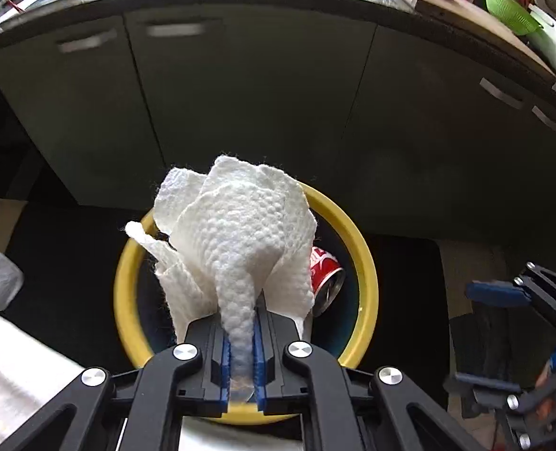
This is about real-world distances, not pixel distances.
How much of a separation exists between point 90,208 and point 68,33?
74.3 cm

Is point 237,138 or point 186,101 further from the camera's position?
point 237,138

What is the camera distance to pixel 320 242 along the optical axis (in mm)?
282

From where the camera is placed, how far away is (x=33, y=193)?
0.79 metres

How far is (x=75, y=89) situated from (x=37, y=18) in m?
0.18

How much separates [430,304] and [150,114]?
98.5cm

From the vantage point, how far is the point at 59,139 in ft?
1.81

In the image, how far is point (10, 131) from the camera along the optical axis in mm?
497

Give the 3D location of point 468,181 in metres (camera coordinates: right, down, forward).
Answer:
(0.510, -0.113, 0.651)

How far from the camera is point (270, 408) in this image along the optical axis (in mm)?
68

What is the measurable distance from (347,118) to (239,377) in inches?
20.30

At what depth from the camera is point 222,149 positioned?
2.000 feet

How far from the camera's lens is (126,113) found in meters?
0.50

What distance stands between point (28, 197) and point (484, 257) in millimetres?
1851

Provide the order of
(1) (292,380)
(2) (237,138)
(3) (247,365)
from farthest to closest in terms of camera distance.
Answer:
1. (2) (237,138)
2. (3) (247,365)
3. (1) (292,380)

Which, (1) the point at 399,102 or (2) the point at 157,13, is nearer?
(2) the point at 157,13

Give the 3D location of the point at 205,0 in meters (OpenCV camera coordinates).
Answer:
(-0.089, -0.319, 0.314)

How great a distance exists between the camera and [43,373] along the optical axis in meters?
0.17

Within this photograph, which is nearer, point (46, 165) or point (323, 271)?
point (323, 271)

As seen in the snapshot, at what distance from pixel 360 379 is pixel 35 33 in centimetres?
62.6

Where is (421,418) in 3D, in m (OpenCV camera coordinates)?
(0.039, 0.048, 0.056)

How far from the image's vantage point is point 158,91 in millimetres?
462

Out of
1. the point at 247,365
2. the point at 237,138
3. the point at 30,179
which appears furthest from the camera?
the point at 30,179
